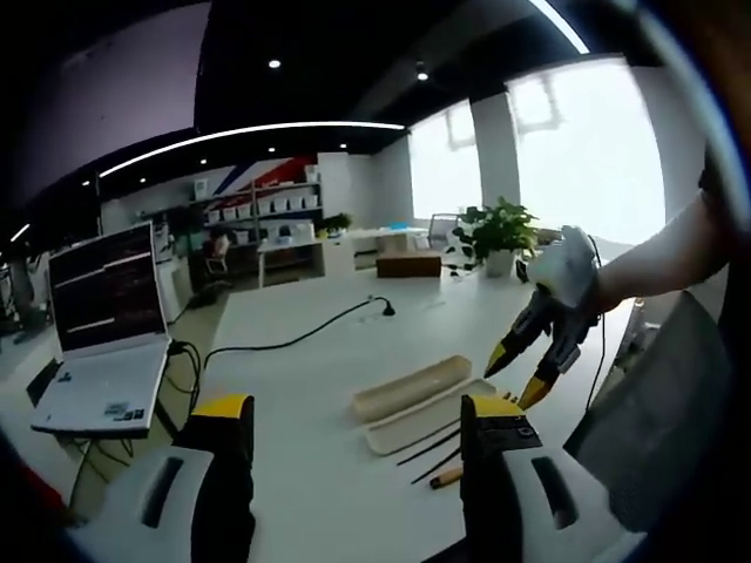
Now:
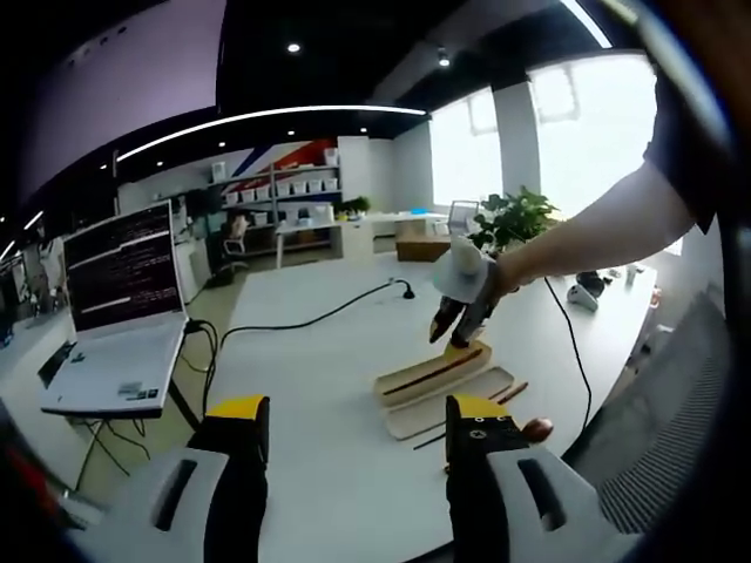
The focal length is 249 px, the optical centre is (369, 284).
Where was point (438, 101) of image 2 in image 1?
[417, 115]
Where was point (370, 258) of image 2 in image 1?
[351, 275]
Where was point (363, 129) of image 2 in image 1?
[342, 145]
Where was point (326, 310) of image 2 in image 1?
[307, 329]
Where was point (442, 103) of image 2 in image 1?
[421, 117]
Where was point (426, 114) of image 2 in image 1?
[405, 128]
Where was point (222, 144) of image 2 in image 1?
[204, 162]
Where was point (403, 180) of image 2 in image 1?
[383, 195]
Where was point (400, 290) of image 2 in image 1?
[380, 307]
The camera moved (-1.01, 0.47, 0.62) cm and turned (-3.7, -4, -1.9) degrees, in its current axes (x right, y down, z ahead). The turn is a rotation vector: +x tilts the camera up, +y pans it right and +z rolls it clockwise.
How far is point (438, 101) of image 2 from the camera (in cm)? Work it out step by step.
In image 1: (417, 115)
Lens distortion: too large to triangulate
Depth by eye ≈ 351.3 cm
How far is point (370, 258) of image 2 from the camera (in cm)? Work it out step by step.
In image 1: (351, 275)
Lens distortion: small
With the camera's turn undone = (351, 275) rotated by (3.7, 4, 1.9) degrees = (369, 259)
Disparity in x = 369 - 370 = -1 px, too small to triangulate
Depth by eye ≈ 123.8 cm
